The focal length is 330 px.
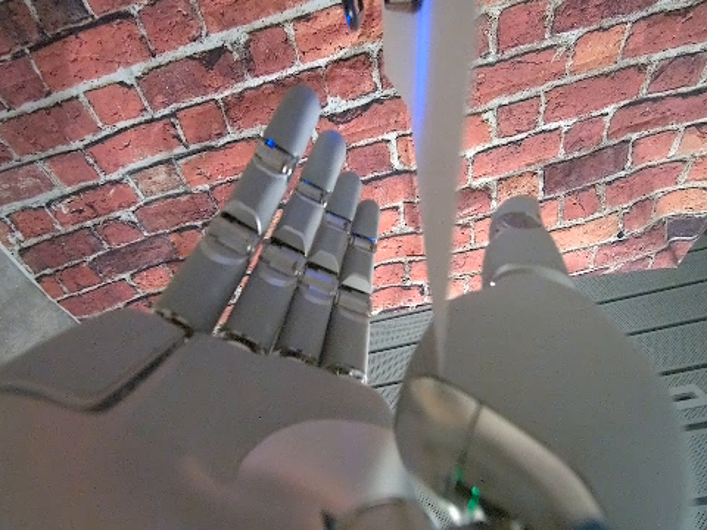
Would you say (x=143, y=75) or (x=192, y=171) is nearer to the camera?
(x=143, y=75)

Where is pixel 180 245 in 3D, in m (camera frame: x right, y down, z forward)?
(-0.401, -0.042, 0.741)

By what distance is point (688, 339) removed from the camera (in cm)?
144.9

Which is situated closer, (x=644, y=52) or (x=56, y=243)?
(x=644, y=52)

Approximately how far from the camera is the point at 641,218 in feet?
2.548

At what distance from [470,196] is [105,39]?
2.311 feet

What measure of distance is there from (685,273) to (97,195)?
2.402m

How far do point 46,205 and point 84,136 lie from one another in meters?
0.183

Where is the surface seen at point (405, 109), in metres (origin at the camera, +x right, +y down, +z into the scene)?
(0.093, -0.258, 0.606)

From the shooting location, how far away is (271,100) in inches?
23.40

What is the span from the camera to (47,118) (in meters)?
0.576

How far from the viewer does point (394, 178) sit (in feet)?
2.228

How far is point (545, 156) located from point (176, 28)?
2.327 feet

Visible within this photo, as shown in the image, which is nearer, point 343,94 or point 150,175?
point 343,94

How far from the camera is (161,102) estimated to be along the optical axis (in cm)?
58.6

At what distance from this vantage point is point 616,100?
2.155ft

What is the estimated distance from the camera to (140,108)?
1.928ft

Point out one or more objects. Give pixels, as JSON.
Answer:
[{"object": "folder", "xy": [439, 177]}]
